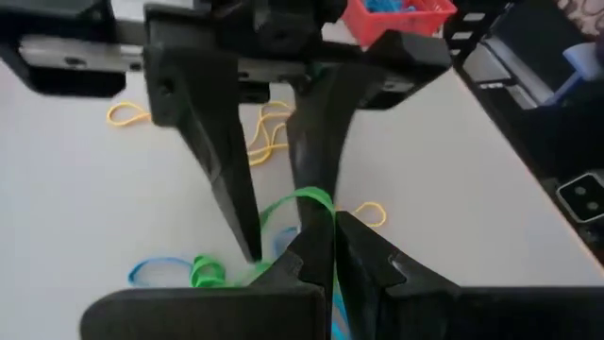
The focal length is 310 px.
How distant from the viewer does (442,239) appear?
11.84 inches

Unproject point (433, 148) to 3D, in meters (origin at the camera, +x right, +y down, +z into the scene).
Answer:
(0.154, -0.029, 0.364)

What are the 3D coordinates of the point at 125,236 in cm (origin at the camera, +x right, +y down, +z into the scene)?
(-14.9, 5.3, 25.2)

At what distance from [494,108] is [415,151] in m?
0.169

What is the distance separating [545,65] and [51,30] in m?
2.482

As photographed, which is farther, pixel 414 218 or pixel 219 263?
pixel 414 218

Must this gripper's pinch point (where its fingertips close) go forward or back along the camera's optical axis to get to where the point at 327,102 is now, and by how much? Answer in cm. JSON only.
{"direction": "forward", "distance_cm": 2.4}

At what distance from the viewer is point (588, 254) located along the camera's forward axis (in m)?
0.321

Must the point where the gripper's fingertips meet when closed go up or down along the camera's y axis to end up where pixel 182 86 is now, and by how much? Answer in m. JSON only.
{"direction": "up", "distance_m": 0.050}

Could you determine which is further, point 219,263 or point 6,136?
point 6,136

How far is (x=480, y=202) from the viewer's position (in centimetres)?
33.3

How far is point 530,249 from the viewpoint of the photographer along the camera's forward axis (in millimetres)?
312

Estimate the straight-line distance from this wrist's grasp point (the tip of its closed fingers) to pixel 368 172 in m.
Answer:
0.228

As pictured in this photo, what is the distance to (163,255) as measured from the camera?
249 millimetres

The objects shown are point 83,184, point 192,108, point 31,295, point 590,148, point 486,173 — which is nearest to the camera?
point 192,108

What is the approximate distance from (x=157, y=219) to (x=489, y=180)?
0.355m

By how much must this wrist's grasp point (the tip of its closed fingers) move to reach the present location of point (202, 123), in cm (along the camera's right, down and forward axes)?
(-4.7, -3.7, 0.1)

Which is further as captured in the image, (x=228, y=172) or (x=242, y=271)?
(x=242, y=271)

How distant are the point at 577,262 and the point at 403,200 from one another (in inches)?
7.53

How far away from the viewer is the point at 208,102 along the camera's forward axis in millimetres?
110

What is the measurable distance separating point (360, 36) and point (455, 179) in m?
0.238

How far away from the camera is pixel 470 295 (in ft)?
0.114

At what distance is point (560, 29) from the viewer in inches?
70.06

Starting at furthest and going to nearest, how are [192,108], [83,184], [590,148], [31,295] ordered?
[590,148], [83,184], [31,295], [192,108]

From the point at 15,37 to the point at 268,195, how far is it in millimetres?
213

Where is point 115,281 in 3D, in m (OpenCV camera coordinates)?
(-0.146, 0.084, 0.233)

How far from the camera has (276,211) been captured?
288 mm
